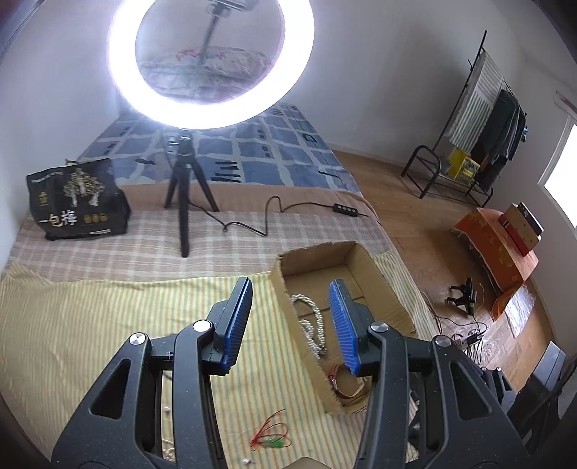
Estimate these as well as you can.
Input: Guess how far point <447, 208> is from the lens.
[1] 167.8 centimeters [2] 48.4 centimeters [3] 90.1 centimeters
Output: 1
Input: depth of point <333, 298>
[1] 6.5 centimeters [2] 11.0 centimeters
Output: 2
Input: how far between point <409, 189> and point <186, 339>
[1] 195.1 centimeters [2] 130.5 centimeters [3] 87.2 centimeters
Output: 1
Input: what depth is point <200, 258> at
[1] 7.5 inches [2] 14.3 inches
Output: 2
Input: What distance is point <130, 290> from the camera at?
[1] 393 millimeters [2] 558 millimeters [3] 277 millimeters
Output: 3
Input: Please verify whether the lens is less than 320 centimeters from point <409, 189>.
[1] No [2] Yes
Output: 2
